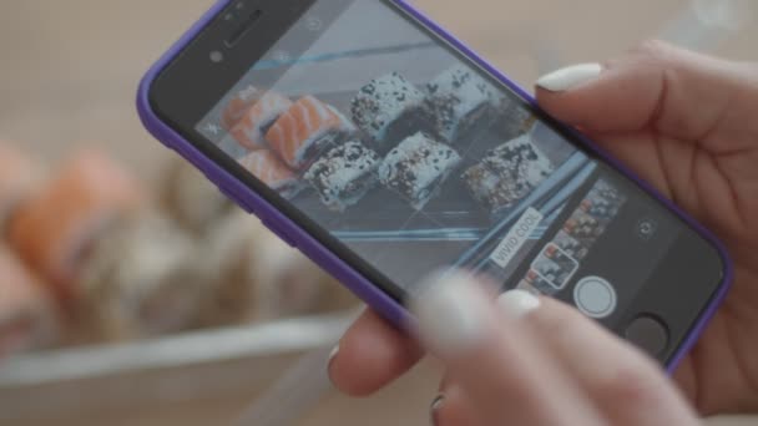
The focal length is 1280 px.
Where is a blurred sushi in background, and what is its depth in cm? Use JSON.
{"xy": [71, 217], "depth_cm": 38.2}
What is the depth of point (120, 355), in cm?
37.3
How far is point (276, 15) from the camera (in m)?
0.281
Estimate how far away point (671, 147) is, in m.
0.303
